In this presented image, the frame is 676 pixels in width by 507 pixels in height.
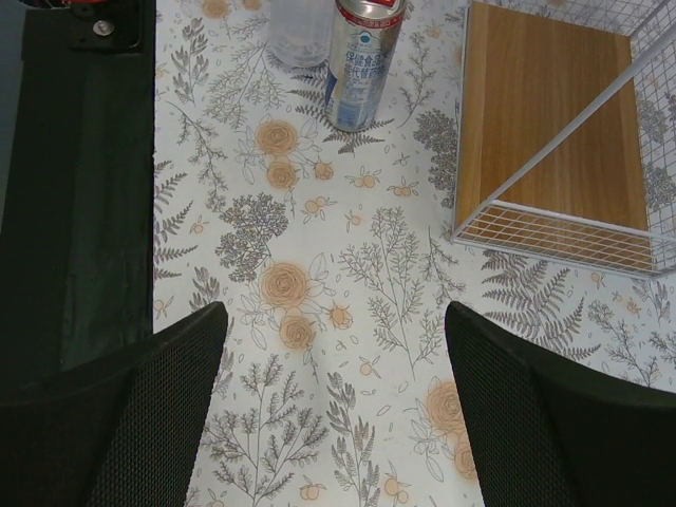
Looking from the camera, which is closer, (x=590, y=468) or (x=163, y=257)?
(x=590, y=468)

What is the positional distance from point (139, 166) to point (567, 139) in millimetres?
418

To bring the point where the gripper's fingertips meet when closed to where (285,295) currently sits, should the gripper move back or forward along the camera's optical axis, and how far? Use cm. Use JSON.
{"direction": "forward", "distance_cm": 20.4}

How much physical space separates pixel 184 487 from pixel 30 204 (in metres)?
0.349

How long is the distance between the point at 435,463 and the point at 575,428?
0.949 feet

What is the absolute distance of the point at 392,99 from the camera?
1.407 feet

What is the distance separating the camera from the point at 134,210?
36.4 cm

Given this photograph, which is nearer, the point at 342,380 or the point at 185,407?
the point at 185,407

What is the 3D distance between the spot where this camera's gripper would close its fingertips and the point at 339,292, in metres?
0.209

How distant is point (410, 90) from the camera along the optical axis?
1.426ft

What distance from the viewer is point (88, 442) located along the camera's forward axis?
70 mm

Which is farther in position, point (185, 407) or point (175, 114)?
point (175, 114)

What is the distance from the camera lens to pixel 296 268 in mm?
361

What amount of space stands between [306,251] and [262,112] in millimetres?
151

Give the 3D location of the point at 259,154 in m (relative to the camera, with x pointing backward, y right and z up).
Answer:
(-0.393, -0.075, 0.098)

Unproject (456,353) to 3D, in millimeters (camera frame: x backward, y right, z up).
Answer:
(-136, 39, -31)

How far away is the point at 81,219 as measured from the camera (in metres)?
0.356

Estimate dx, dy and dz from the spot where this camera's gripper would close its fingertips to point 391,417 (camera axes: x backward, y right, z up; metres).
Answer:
(-0.181, 0.044, -0.108)

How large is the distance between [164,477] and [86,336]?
277 millimetres

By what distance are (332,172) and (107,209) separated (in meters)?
0.203

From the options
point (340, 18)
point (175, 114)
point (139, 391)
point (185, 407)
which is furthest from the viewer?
point (175, 114)

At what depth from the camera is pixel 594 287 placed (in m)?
0.384

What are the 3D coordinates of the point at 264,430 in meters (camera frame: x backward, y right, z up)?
(-0.318, -0.057, -0.133)

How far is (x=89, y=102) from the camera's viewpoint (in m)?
0.392

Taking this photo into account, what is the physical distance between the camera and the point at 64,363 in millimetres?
318

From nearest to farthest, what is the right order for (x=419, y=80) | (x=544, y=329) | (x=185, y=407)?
(x=185, y=407), (x=544, y=329), (x=419, y=80)

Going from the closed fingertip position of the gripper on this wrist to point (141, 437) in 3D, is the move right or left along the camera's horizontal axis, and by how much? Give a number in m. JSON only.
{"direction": "left", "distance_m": 0.041}
